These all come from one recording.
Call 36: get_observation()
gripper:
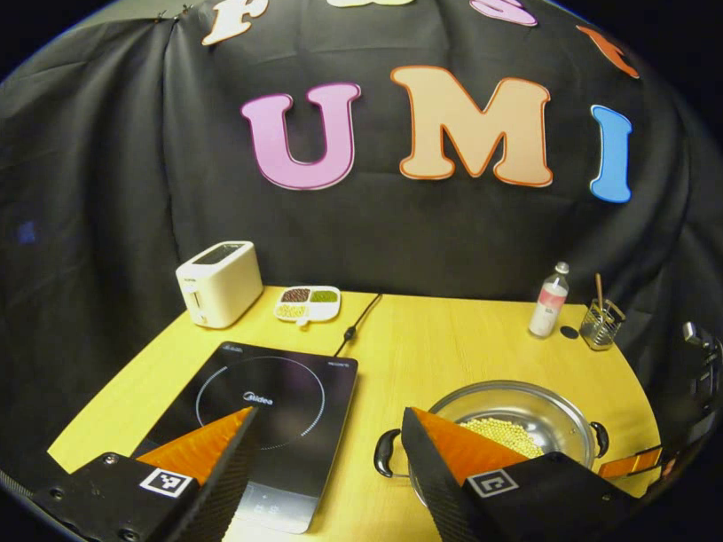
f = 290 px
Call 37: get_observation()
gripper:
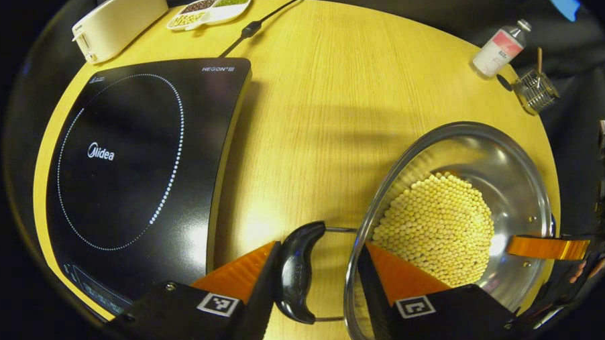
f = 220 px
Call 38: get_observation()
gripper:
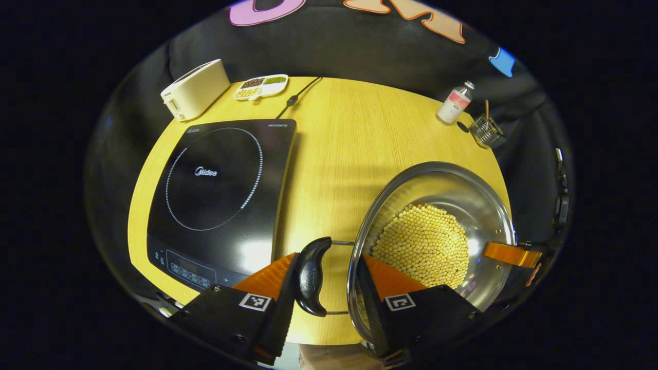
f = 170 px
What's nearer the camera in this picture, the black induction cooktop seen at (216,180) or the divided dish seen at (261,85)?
The black induction cooktop.
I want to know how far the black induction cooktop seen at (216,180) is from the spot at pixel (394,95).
0.501 m.
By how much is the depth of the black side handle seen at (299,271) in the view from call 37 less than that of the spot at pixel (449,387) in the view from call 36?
0.313 m.
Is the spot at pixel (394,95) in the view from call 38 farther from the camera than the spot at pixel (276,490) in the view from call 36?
Yes.
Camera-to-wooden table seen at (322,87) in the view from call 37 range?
0.229 m.
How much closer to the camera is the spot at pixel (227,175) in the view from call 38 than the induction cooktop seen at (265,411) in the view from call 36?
0.125 m.
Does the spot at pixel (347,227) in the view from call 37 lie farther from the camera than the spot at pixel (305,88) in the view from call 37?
No.
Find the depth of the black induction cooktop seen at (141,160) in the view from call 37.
0.143 m.
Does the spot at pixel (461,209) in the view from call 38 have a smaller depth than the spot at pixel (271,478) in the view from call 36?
Yes.
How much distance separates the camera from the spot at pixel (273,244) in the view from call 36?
0.693 m.
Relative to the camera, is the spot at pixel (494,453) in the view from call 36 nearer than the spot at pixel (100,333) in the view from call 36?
Yes.
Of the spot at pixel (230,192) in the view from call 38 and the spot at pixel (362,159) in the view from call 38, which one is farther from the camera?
The spot at pixel (362,159) in the view from call 38.
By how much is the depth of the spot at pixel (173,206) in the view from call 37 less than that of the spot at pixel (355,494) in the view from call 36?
0.111 m.
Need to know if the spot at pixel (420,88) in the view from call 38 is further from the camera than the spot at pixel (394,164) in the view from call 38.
Yes.
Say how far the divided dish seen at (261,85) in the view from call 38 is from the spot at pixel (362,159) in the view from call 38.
0.387 m.
